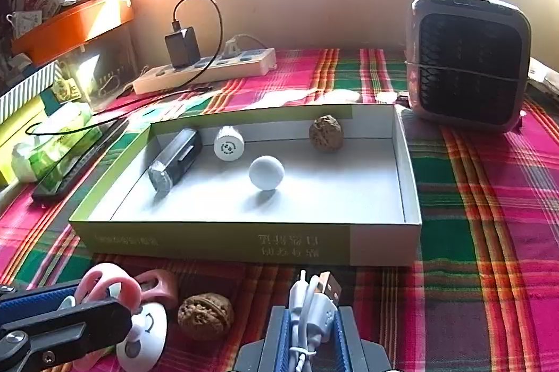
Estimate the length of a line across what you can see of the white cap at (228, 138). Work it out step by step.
Actual size ≈ 3.1 cm
Edges: (228, 125), (228, 161)
Apparent size = 161 - 125 = 36 px
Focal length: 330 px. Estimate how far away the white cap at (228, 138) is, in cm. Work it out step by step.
Distance from the camera = focal length · actual size / apparent size = 330 · 3.1 / 36 = 28.4 cm
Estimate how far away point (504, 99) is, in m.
0.24
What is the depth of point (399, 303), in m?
0.17
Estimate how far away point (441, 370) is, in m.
0.14
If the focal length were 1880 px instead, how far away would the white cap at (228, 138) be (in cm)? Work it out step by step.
Distance from the camera = focal length · actual size / apparent size = 1880 · 3.1 / 36 = 161.9 cm
